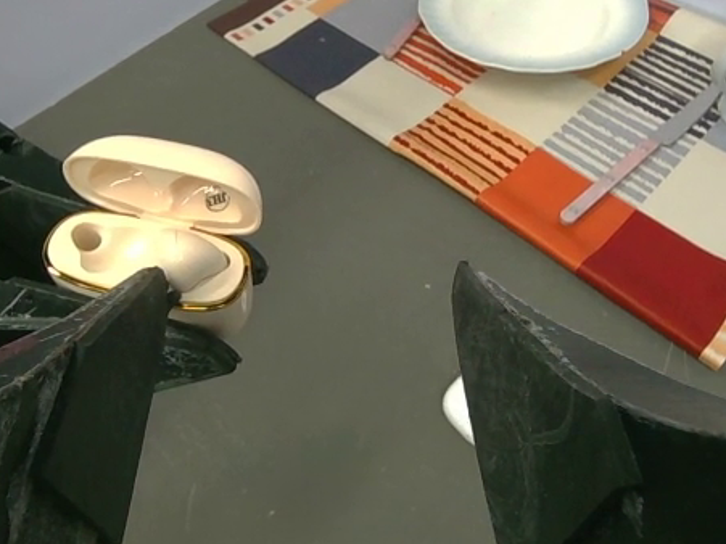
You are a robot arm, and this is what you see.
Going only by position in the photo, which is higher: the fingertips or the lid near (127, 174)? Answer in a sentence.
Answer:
The lid near (127, 174) is higher in the photo.
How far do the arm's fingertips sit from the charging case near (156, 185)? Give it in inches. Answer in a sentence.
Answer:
Right now, the charging case near (156, 185) is 2.0 inches from the gripper tips.
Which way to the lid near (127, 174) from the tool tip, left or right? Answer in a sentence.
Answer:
The lateral correction needed for the lid near (127, 174) is to the left.
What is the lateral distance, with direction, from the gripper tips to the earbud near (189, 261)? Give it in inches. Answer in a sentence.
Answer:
The left/right gap between the gripper fingers and the earbud near (189, 261) measures 1.2 inches left.
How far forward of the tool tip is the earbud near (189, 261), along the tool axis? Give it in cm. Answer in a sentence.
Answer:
Measured along the approach axis, the fingertips are short of the earbud near (189, 261) by 0.7 centimetres.
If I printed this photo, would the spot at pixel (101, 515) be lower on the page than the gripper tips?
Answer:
Yes.
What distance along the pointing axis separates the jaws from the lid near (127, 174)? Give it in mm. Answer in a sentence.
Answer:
Along where the gripper points, the separation between its tips and the lid near (127, 174) is 30 millimetres.
